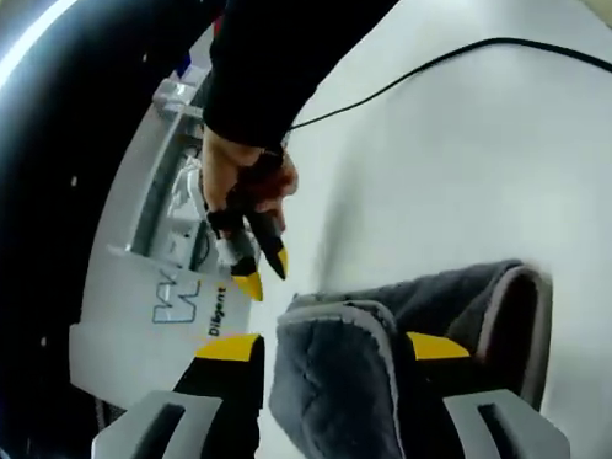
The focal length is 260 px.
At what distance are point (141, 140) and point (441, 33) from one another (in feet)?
11.525

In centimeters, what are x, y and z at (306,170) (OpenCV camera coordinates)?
(0.0, -14.2, 61.9)

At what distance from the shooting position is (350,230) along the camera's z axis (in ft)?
0.952

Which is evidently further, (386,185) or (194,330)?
(194,330)

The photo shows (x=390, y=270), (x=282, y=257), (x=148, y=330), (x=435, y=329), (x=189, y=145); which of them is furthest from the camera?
(x=189, y=145)

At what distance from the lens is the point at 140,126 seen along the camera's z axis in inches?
108.14

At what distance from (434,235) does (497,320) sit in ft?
0.279

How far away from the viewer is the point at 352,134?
14.35 inches

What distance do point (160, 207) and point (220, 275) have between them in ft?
3.316

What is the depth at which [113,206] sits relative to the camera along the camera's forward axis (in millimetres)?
2449

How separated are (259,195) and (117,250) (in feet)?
7.214

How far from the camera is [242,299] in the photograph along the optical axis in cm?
267.7

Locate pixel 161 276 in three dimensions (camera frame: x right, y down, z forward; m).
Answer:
(-1.564, 0.506, 2.475)

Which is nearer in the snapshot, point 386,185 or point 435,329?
point 435,329

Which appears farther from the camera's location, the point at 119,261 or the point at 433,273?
the point at 119,261

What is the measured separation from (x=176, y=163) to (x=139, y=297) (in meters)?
1.554

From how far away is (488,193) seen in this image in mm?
118

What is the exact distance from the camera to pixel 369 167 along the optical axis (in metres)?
0.279

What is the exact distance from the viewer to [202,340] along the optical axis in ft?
7.977

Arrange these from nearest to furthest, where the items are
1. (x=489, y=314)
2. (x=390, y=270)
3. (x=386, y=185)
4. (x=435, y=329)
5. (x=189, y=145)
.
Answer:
(x=489, y=314) → (x=435, y=329) → (x=390, y=270) → (x=386, y=185) → (x=189, y=145)

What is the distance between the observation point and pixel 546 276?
74mm

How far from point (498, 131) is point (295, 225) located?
489 mm

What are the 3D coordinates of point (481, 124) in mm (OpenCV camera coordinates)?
(110, -66, 128)
